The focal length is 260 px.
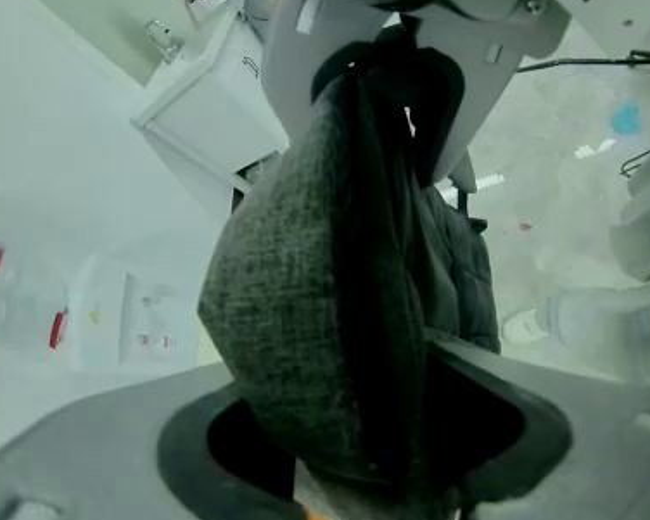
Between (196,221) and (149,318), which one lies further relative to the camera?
(196,221)

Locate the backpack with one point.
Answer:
[313,304]

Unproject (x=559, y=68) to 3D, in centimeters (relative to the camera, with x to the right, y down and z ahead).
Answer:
(120.2, -97.7, 79.6)

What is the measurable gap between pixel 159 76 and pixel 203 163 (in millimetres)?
535

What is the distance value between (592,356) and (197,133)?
1888 mm

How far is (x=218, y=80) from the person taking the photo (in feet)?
3.041

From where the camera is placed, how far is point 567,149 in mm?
759

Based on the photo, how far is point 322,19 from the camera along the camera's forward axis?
0.217 feet

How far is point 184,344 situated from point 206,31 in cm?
150.6

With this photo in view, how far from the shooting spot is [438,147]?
0.387 feet

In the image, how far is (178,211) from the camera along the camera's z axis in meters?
1.243

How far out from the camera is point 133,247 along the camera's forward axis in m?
1.004

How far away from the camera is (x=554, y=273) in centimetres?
73.7

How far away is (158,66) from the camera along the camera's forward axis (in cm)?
117.7

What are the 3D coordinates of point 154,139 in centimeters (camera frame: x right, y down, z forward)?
(-89.1, -58.2, 115.1)

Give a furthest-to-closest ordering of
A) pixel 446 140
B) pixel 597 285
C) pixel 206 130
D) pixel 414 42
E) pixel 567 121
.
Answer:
pixel 206 130 → pixel 567 121 → pixel 597 285 → pixel 446 140 → pixel 414 42

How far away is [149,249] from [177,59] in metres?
1.010

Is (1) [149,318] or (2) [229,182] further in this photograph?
(2) [229,182]
